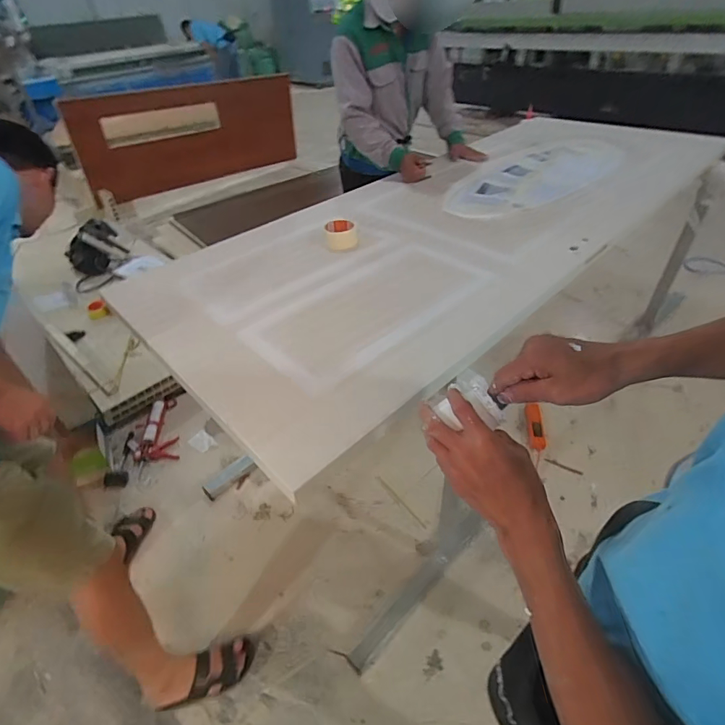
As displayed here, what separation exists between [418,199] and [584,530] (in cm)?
122.8

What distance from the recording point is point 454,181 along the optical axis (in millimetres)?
1496

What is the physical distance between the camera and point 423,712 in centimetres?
108.7

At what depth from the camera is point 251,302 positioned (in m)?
0.994

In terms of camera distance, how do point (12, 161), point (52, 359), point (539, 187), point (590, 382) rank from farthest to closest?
point (52, 359) > point (539, 187) > point (12, 161) > point (590, 382)

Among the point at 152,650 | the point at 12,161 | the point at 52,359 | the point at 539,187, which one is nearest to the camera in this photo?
the point at 12,161

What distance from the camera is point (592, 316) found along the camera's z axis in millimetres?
2332

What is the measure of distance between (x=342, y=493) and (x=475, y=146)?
1.426 meters

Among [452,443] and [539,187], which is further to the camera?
[539,187]

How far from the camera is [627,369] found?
1.280 ft

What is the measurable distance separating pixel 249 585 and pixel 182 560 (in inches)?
9.12

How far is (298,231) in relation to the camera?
48.92 inches

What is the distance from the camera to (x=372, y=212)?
4.349 feet

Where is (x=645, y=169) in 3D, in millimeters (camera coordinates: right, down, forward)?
(951, -649, 1453)

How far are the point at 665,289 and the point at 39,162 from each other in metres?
2.404

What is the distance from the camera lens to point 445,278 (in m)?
1.012

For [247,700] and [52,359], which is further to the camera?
[52,359]

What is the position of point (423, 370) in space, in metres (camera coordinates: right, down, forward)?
(0.112, 0.014, 0.784)

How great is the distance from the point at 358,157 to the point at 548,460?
1426 millimetres

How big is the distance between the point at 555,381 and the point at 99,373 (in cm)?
222.1

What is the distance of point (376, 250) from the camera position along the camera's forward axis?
1.143 m

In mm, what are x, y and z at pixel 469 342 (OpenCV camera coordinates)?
(210, -39, 844)
